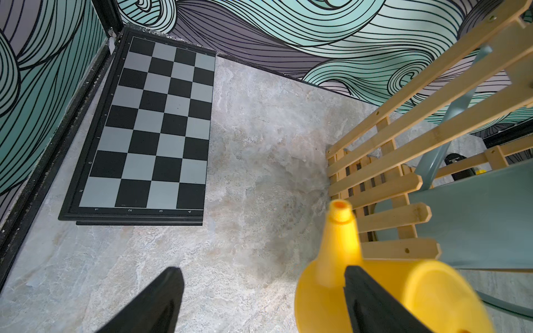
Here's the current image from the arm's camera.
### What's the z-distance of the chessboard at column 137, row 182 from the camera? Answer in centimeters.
25.1 centimeters.

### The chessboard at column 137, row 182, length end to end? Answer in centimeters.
31.4 centimeters.

